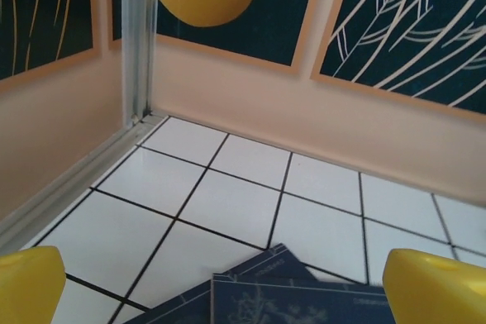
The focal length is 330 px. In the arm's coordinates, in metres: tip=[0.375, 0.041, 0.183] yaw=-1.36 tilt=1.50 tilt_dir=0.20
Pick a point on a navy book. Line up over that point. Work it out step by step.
Navy book: pixel (264, 307)
Going straight down, the gripper lands: below the picture
Error right in the picture: about 0.058 m
Error up in the picture: about 0.094 m
Picture right, in the arm's axes = (cos(yaw), sin(yaw)) = (cos(-1.36), sin(-1.36)) = (0.209, -0.978)
Picture up, in the arm's axes = (-sin(yaw), cos(yaw)) = (0.978, 0.209)
Move = error right * picture right + error up * picture up = 0.058 * (0.209, -0.978) + 0.094 * (0.978, 0.209) = (0.104, -0.037) m
Goal = tip + move = (0.375, 0.041) + (0.104, -0.037) = (0.479, 0.004) m
Distance to move = sqrt(0.104^2 + (-0.037)^2) = 0.110 m
Lined up already (within 0.02 m)? 0.110 >= 0.02, so no
